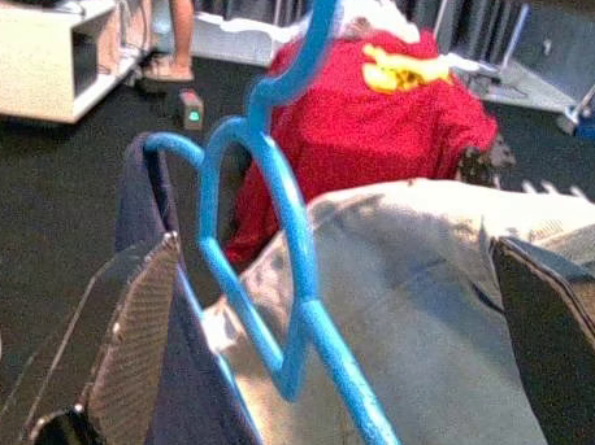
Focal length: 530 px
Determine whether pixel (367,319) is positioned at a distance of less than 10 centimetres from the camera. no
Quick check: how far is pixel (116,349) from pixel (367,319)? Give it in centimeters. 15.0 centimetres
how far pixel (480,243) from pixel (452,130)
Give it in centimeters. 114.2 centimetres
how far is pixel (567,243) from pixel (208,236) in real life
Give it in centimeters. 11.6 centimetres
